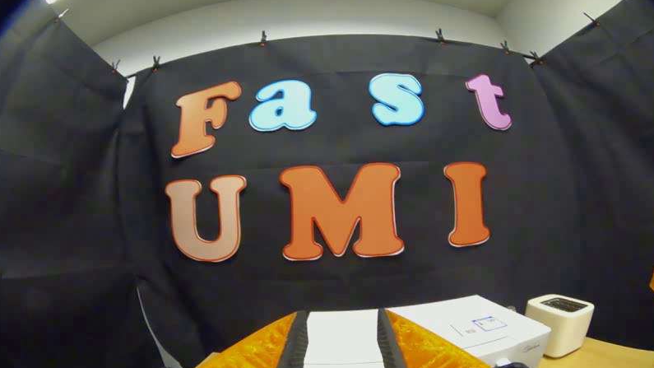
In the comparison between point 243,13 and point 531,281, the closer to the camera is point 531,281.
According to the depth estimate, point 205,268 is 72 centimeters from the camera.
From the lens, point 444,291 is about 69 centimeters away.
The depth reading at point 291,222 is 72 centimeters.
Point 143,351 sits 63 centimeters from the camera.
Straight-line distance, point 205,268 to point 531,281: 112 centimeters.
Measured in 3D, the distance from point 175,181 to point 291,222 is 43 centimeters.
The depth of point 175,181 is 77 centimeters.
